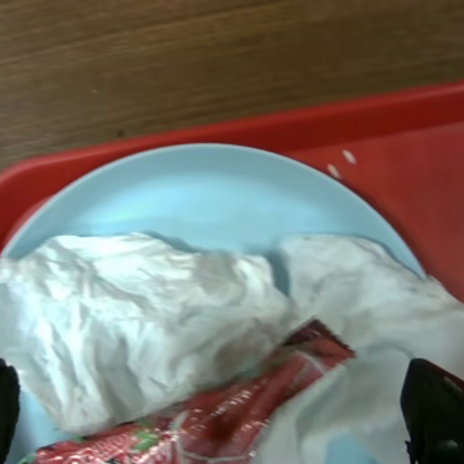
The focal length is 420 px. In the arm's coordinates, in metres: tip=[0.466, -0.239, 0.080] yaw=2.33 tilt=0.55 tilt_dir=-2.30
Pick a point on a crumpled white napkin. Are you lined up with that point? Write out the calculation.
Crumpled white napkin: pixel (120, 321)
Where the gripper would land: (215, 338)
Error right in the picture ~ -0.038 m
Error up in the picture ~ 0.005 m
Picture right, in the arm's axes = (cos(yaw), sin(yaw)) = (cos(2.33), sin(2.33)) = (-0.688, 0.725)
Picture up, in the arm's axes = (-sin(yaw), cos(yaw)) = (-0.725, -0.688)
Move = error right * picture right + error up * picture up = -0.038 * (-0.688, 0.725) + 0.005 * (-0.725, -0.688) = (0.023, -0.031) m
New position = tip + move = (0.466, -0.239) + (0.023, -0.031) = (0.489, -0.270) m
Distance to move = sqrt(0.023**2 + (-0.031)**2) = 0.039 m
Lined up (within 0.02 m)? 0.039 >= 0.02, so no
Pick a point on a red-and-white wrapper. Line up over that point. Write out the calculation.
Red-and-white wrapper: pixel (223, 413)
Where the gripper would land: (215, 338)
Error right in the picture ~ 0.003 m
Error up in the picture ~ -0.021 m
Picture right, in the arm's axes = (cos(yaw), sin(yaw)) = (cos(2.33), sin(2.33)) = (-0.688, 0.725)
Picture up, in the arm's axes = (-sin(yaw), cos(yaw)) = (-0.725, -0.688)
Move = error right * picture right + error up * picture up = 0.003 * (-0.688, 0.725) + (-0.021) * (-0.725, -0.688) = (0.013, 0.017) m
New position = tip + move = (0.466, -0.239) + (0.013, 0.017) = (0.479, -0.222) m
Distance to move = sqrt(0.013**2 + 0.017**2) = 0.021 m
Lined up to begin with (within 0.02 m)? 0.021 >= 0.02, so no
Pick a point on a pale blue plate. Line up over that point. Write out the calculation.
Pale blue plate: pixel (183, 193)
Where the gripper would land: (215, 338)
Error right in the picture ~ -0.013 m
Error up in the picture ~ 0.056 m
Picture right, in the arm's axes = (cos(yaw), sin(yaw)) = (cos(2.33), sin(2.33)) = (-0.688, 0.725)
Picture up, in the arm's axes = (-sin(yaw), cos(yaw)) = (-0.725, -0.688)
Move = error right * picture right + error up * picture up = -0.013 * (-0.688, 0.725) + 0.056 * (-0.725, -0.688) = (-0.032, -0.048) m
New position = tip + move = (0.466, -0.239) + (-0.032, -0.048) = (0.434, -0.287) m
Distance to move = sqrt((-0.032)**2 + (-0.048)**2) = 0.058 m
Lined up to begin with (within 0.02 m)? 0.058 >= 0.02, so no
